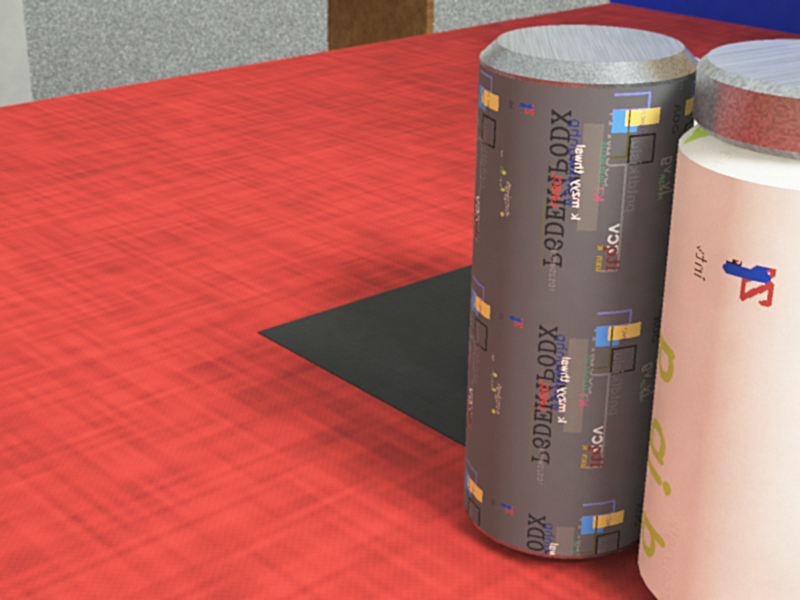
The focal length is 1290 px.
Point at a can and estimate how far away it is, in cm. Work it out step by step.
Pixel: (569, 282)
Edges: (562, 562), (590, 25)
Apparent size = √((590 - 562)² + (562 - 25)²) = 538 px
Actual size ≈ 13.9 cm
Depth = focal length · actual size / apparent size = 1290 · 13.9 / 538 = 33.3 cm
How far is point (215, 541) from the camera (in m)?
0.352
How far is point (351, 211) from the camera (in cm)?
61.1
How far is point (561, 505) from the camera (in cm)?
33.2
